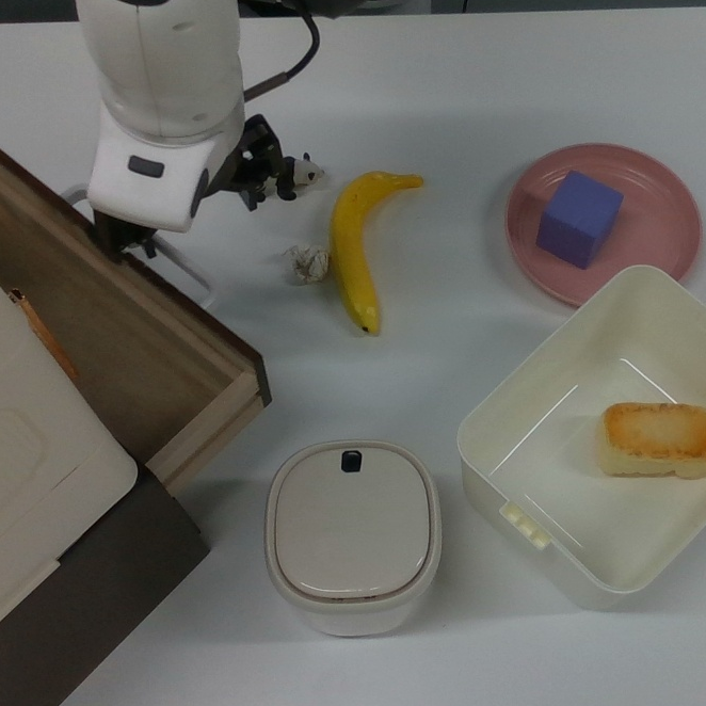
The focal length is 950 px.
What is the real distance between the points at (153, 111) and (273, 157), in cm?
18.6
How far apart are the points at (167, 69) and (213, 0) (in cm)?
4.8
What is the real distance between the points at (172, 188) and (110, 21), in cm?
12.6
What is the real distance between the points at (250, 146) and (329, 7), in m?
0.166
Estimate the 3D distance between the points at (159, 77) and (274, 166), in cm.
23.9
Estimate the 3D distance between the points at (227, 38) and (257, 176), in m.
0.246
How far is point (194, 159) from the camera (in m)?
0.596
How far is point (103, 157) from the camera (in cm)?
59.1
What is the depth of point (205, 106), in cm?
56.9
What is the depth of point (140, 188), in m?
0.592
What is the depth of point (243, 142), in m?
0.720
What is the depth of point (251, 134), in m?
0.722
